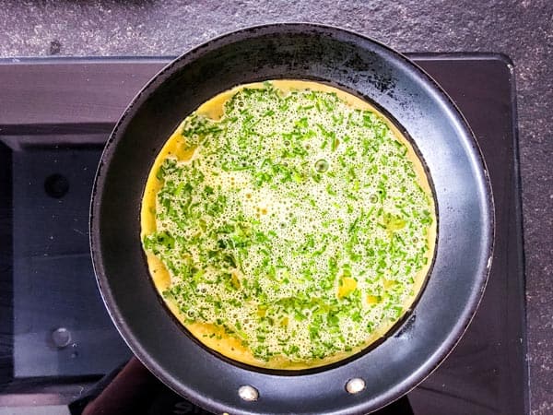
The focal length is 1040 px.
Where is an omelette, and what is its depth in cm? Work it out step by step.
Location: (288, 224)
Endpoints: (147, 191), (431, 257)
Apparent span = √((431 − 147)² + (257 − 191)²) = 292 px
Physical span ≈ 20.0 cm
Depth = focal length × physical span ÷ apparent span = 1040 × 20.0 ÷ 292 = 71.2 cm
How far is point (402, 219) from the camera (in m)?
0.709
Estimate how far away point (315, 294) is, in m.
0.715
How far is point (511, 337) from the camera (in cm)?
71.6
